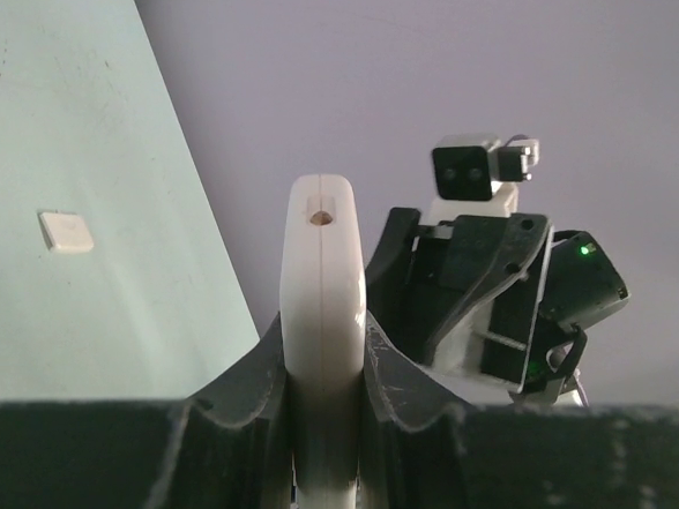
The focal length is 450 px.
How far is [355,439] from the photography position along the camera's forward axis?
0.342 ft

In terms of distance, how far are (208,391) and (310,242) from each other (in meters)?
0.037

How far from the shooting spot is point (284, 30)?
764 millimetres

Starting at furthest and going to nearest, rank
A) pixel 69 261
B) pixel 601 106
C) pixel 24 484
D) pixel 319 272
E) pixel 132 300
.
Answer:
pixel 601 106
pixel 132 300
pixel 69 261
pixel 319 272
pixel 24 484

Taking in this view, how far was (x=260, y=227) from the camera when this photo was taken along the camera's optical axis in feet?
2.689

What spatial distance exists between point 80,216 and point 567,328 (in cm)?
42.7

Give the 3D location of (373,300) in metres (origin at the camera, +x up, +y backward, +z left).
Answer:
(-0.027, -0.269, -0.020)

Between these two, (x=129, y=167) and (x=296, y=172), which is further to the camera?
(x=296, y=172)

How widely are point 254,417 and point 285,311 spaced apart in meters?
0.027

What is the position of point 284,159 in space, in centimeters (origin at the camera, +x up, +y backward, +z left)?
(16.8, -79.7, 9.7)

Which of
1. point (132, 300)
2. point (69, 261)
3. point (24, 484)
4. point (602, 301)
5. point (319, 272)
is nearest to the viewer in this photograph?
point (24, 484)

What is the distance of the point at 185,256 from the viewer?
0.600 metres

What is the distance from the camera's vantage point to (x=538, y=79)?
28.38 inches

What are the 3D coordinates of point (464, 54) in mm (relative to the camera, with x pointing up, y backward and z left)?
(326, -731, -204)

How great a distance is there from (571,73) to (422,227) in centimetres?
56.9

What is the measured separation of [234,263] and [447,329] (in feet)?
2.174

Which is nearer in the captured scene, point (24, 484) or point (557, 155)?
point (24, 484)

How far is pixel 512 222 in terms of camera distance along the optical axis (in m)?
0.276

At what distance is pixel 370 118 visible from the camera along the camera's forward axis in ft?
2.523

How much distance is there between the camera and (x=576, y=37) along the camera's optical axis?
27.72 inches

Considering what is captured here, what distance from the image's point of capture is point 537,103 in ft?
2.384

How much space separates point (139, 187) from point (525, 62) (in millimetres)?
614

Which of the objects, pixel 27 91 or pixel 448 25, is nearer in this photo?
pixel 27 91
